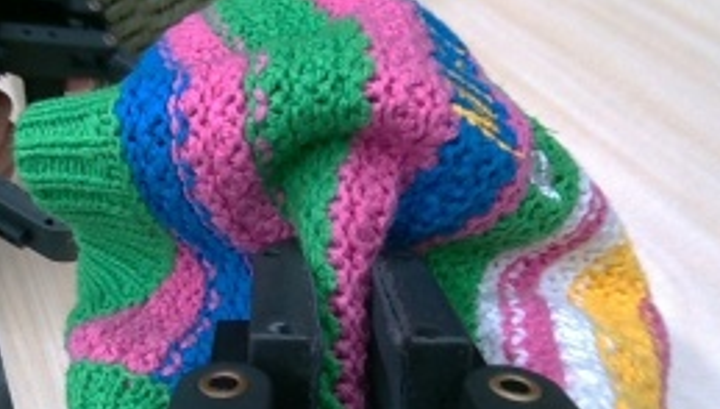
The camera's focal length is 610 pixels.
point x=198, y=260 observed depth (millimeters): 117
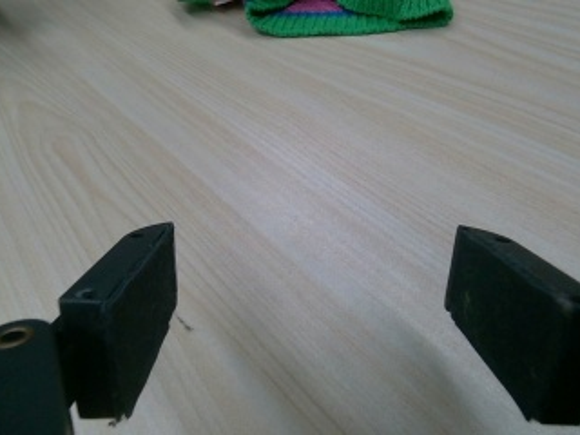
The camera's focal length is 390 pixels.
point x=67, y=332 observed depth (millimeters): 63
